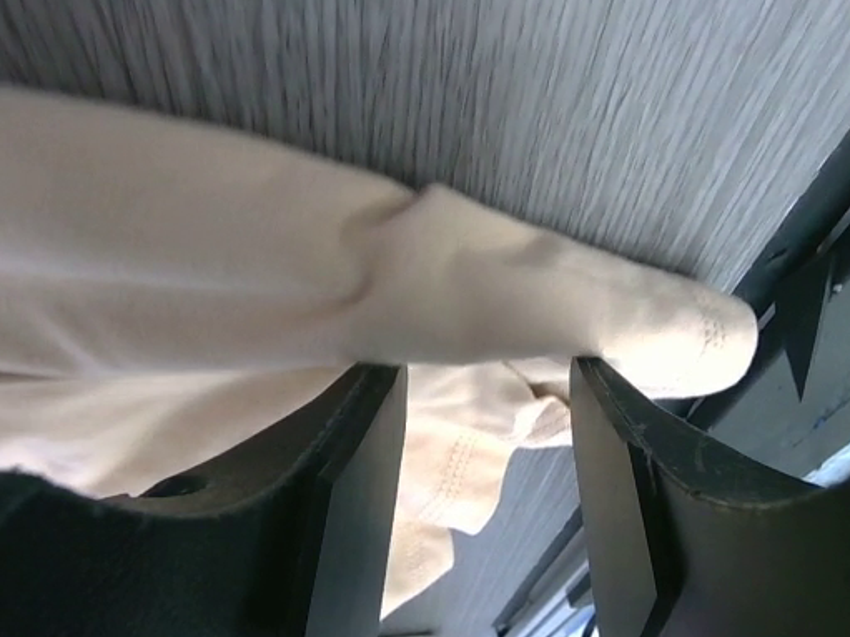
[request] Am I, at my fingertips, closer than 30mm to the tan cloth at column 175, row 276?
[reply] no
